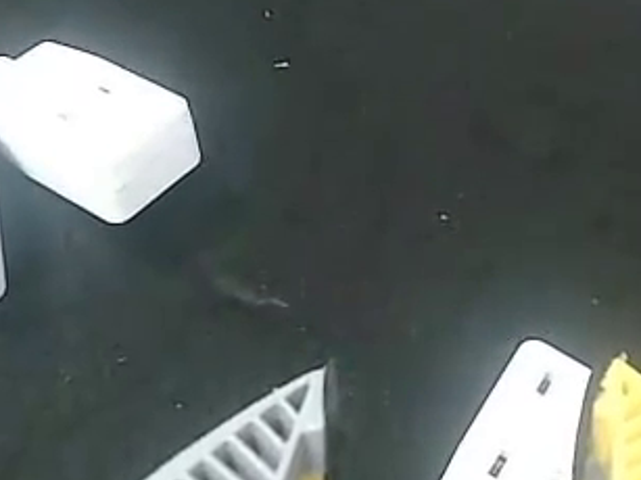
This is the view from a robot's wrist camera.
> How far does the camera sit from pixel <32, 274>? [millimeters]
It's roughly 236 millimeters from the lens.
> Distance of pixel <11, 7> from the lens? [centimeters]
The camera is 29.3 centimeters from pixel <11, 7>.
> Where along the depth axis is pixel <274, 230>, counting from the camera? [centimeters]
Roughly 24.7 centimeters from the viewpoint.
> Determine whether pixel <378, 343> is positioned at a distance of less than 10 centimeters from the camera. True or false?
false
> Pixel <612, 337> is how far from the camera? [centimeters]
23.2 centimeters or so.
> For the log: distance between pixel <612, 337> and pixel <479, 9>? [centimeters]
My estimate is 12.6 centimeters.
